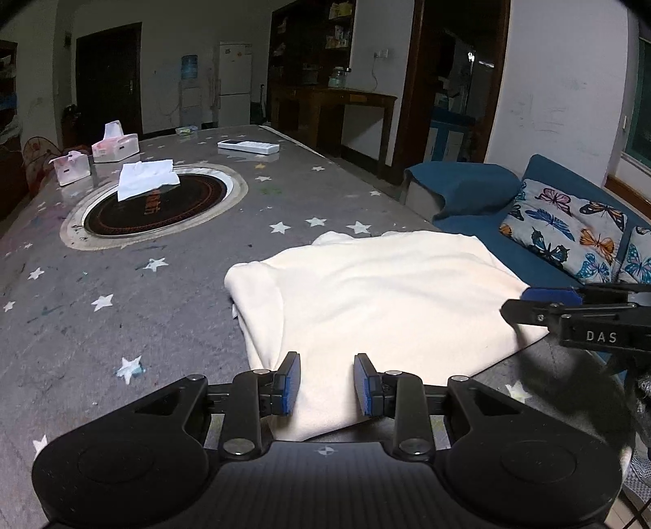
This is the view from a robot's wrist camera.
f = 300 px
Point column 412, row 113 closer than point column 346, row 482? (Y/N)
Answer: N
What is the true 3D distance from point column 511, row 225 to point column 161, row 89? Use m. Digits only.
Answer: 4.73
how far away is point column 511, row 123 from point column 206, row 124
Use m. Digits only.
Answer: 4.19
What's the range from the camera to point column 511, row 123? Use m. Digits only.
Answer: 1.38
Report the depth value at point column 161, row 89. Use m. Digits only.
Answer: 3.28
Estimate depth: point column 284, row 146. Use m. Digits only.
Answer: 0.67
